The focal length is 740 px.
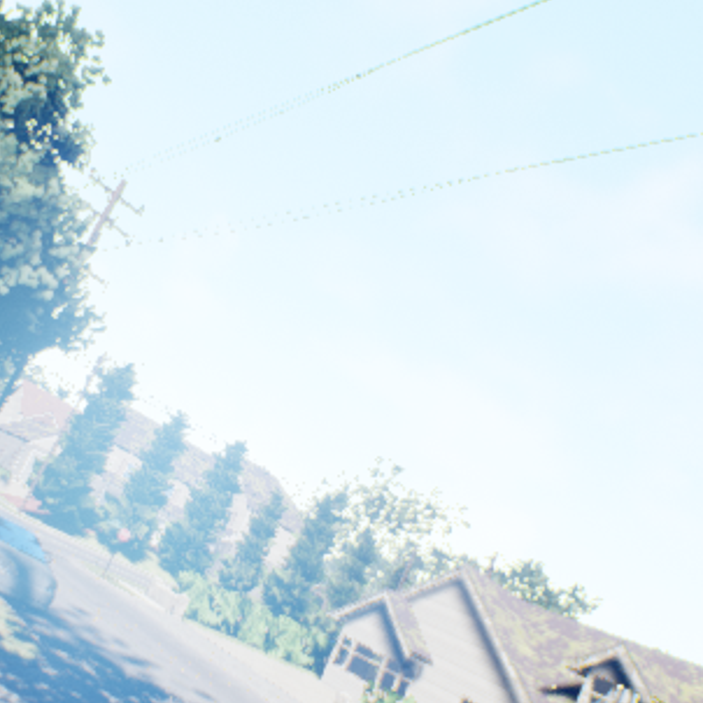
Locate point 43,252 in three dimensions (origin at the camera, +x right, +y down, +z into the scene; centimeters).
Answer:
(-728, -229, 1667)

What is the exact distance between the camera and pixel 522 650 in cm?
3294

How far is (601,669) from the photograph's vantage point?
29.6m

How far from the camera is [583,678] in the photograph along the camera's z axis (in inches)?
1243

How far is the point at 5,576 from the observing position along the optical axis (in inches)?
587

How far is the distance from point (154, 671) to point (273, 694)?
697 centimetres

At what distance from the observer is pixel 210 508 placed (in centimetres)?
5357

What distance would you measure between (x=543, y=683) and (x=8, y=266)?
2667 cm

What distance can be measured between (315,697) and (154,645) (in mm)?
10039

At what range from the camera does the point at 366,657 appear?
34471 mm

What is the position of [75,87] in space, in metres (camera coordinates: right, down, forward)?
(-8.29, -7.76, 21.69)

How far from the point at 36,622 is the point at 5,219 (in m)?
8.82

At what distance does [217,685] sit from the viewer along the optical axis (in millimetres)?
18950

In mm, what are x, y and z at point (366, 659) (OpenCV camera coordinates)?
(558, 16040, 37914)

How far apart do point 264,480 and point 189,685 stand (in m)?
54.4

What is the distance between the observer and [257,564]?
56.6 metres

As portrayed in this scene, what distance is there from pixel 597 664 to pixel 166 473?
31182mm

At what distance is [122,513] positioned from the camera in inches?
1954
